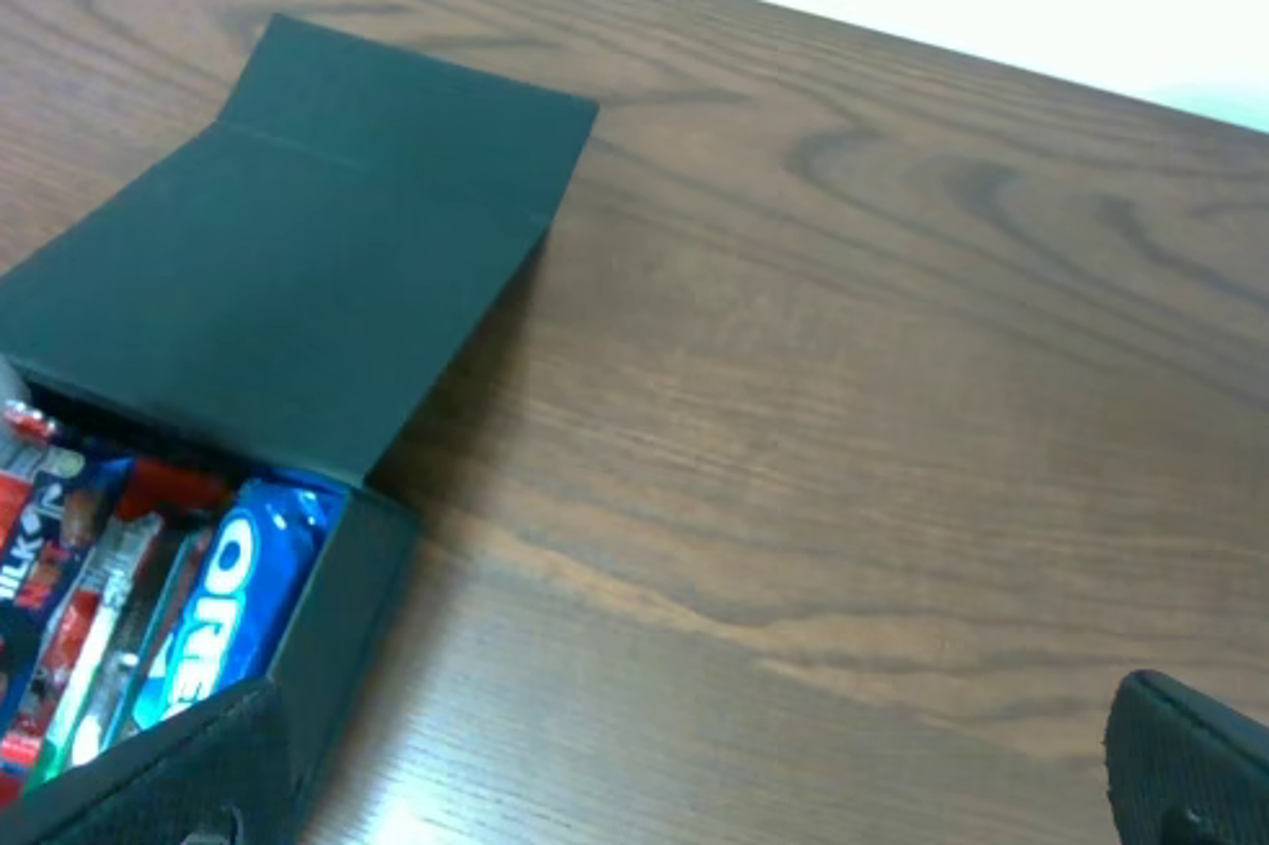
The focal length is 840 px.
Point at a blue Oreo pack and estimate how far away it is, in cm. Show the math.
Location: (277, 518)
Edges: (191, 589), (280, 632)
Span in the image = sqrt((280 - 191)^2 + (632 - 589)^2) = 99 px
Real span ≈ 3.8 cm
Depth = focal length * real span / span in the image = 840 * 3.8 / 99 = 32.2 cm
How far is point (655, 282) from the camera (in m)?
0.434
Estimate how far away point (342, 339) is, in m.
0.371
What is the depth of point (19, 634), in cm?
30.9
